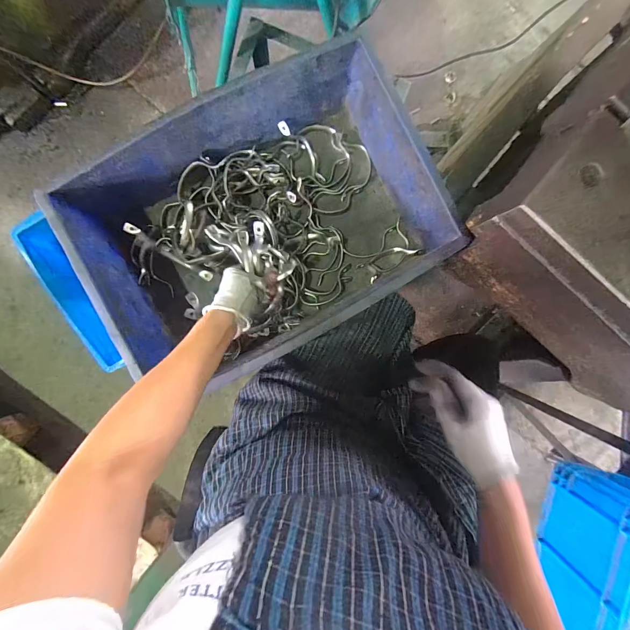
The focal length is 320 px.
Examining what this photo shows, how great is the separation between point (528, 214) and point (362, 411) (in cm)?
32.6

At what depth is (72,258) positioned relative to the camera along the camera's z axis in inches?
16.46

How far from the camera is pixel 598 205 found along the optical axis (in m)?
0.330

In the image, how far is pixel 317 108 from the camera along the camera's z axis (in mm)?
555

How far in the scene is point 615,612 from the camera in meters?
0.435

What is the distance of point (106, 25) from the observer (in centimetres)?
96.4

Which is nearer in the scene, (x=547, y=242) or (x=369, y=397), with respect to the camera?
(x=547, y=242)

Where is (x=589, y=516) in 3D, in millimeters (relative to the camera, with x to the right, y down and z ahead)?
(440, 323, 506)

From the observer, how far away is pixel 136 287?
1.782 ft

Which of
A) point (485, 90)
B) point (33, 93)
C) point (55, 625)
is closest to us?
point (55, 625)

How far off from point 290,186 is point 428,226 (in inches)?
10.41

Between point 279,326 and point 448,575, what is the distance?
38.6 cm

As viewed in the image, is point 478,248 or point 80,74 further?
point 80,74

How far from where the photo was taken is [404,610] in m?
0.180

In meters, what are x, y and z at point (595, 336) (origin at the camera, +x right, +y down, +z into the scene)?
(0.365, 0.028, 0.411)

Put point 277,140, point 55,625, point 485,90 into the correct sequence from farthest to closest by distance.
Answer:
point 485,90 → point 277,140 → point 55,625

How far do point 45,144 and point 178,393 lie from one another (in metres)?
1.161

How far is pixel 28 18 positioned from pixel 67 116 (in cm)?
22.7

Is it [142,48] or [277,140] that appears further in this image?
[142,48]

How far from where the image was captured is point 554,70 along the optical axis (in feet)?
1.841

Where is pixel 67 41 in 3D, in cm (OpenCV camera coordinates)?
(-72.8, -80.4, 92.8)

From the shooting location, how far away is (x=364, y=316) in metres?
0.518

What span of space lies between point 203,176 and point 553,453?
136.4 cm
